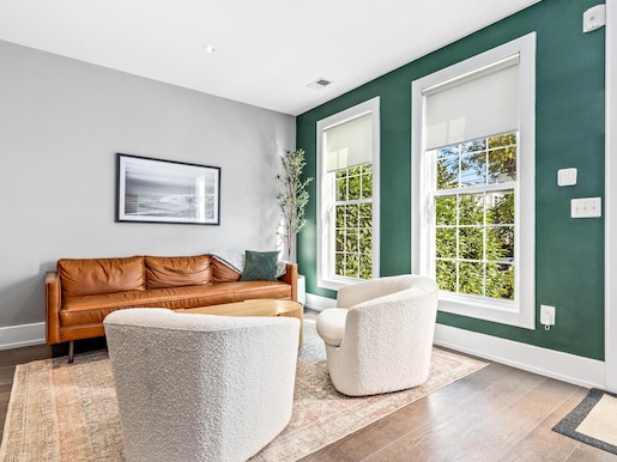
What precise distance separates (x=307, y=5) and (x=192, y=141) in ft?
7.43

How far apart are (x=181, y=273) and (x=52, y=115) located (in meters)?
1.99

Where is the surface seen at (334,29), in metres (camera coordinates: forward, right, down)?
(3.01, 0.23, -1.72)

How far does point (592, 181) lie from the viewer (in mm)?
2319

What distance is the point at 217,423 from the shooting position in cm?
142

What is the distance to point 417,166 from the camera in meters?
3.44

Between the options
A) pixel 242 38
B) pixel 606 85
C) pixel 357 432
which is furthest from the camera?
pixel 242 38

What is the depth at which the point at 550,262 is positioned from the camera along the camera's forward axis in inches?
99.4

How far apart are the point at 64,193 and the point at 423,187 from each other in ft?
11.7

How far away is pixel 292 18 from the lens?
287 centimetres

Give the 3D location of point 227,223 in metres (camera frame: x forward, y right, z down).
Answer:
(4.62, -1.05, -0.10)

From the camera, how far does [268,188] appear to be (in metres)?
4.96

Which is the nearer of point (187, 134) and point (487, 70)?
point (487, 70)

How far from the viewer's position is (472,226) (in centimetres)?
312

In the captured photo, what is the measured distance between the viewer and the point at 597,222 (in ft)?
7.54

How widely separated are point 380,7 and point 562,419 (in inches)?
119

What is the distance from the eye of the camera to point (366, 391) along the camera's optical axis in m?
2.18

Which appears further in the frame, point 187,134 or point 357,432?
point 187,134

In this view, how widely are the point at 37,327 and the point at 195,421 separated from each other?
2.99 meters

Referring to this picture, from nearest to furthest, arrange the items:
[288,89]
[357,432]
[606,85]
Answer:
[357,432] → [606,85] → [288,89]

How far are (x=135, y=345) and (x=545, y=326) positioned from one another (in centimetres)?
269

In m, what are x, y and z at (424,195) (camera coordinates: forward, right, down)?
(3.42, 1.15, -0.35)

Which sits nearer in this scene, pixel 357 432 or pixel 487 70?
pixel 357 432
